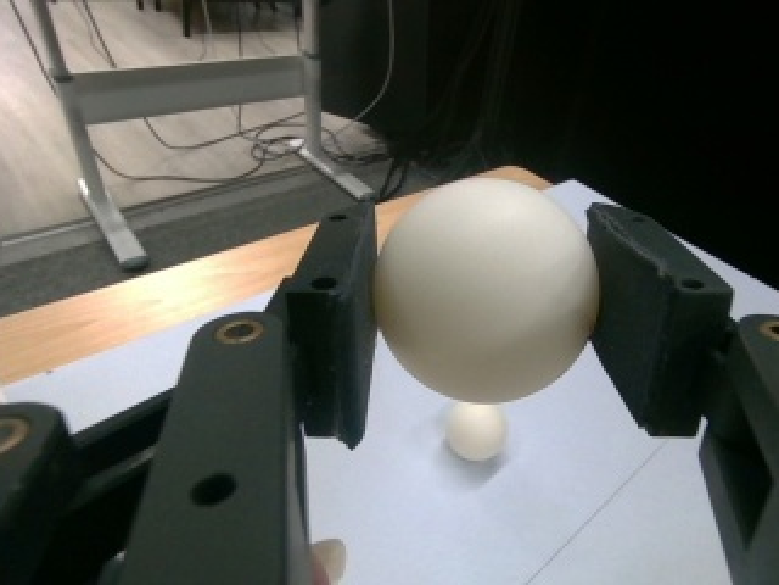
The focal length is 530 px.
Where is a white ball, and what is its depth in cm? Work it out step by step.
Pixel: (485, 286)
Endpoints: (376, 290), (597, 290)
Size in pixels = 597 - 376 = 221 px
Real size ≈ 4.4 cm
Depth = focal length · real size / size in pixels = 530 · 4.4 / 221 = 10.6 cm
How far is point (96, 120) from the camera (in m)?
1.526
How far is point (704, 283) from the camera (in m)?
0.082
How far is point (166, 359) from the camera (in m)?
0.378
